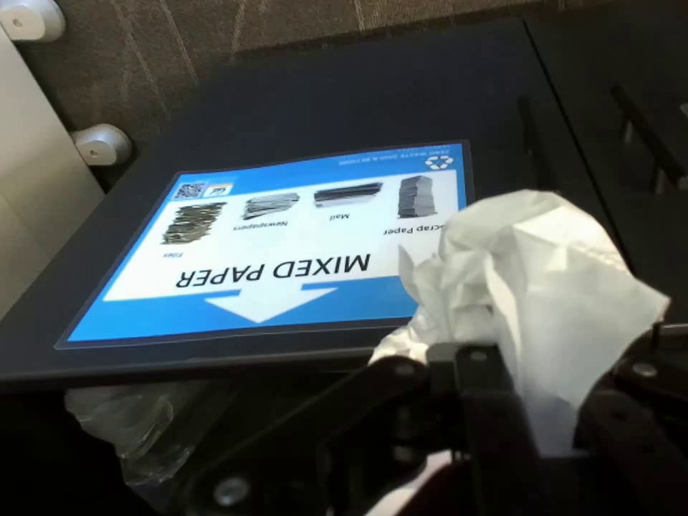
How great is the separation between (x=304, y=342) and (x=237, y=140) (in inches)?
12.41

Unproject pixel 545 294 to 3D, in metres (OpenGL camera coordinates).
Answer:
(0.049, -0.009, -0.124)

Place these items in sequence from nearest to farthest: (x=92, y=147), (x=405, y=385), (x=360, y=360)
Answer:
1. (x=405, y=385)
2. (x=360, y=360)
3. (x=92, y=147)

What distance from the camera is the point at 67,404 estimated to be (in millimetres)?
409

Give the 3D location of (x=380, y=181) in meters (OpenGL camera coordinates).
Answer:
(0.032, 0.065, -0.443)

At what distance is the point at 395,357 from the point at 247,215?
0.342m

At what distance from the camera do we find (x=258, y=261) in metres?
0.394

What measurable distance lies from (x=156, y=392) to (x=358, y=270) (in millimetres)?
217

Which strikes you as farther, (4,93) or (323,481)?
(4,93)

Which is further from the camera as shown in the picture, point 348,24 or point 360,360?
point 348,24

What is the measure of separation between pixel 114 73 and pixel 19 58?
148 millimetres

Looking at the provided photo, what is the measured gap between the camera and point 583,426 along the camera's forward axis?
95 mm

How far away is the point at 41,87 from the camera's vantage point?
984 millimetres

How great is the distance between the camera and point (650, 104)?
450 millimetres

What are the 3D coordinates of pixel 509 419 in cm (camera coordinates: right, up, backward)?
(3.0, -2.9, -9.3)

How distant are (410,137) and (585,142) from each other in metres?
0.157

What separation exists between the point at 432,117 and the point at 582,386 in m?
0.444

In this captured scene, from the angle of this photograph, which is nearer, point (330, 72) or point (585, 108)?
point (585, 108)

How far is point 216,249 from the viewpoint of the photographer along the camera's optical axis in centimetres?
41.9

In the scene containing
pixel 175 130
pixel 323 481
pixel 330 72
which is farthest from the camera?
pixel 330 72

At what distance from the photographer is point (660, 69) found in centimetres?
49.9

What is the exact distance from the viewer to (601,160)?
1.308 ft

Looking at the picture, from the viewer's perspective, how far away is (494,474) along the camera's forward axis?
7.9 cm
